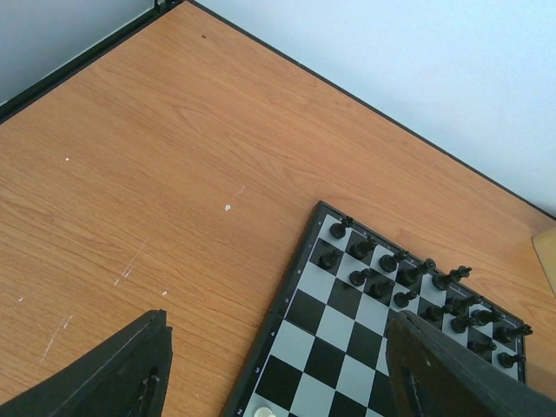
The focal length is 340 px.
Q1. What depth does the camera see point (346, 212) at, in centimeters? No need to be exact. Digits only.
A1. 41

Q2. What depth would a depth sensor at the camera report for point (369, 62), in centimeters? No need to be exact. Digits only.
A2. 51

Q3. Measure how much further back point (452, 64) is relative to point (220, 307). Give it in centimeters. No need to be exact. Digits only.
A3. 17

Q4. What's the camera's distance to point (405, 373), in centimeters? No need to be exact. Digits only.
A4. 9

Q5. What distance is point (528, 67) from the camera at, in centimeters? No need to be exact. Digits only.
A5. 44

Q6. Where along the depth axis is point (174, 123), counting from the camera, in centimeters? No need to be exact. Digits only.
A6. 39

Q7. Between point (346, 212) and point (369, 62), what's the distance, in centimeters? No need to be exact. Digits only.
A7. 26

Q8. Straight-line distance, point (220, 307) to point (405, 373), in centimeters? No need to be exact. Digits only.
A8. 23

